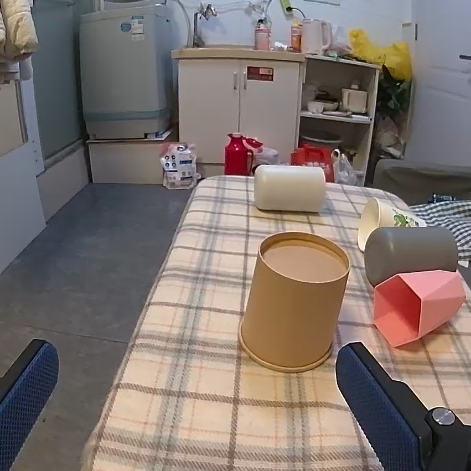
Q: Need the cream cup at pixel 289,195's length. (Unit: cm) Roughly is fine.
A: Maybe 11 centimetres.
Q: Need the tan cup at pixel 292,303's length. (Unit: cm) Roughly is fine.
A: Maybe 12 centimetres.
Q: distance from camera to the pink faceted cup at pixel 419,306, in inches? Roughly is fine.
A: Estimated at 10 inches.
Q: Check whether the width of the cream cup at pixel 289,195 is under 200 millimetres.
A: Yes
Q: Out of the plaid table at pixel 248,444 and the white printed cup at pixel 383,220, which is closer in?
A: The closer one is the plaid table.
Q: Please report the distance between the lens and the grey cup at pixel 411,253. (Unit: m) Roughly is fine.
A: That's 0.31 metres.
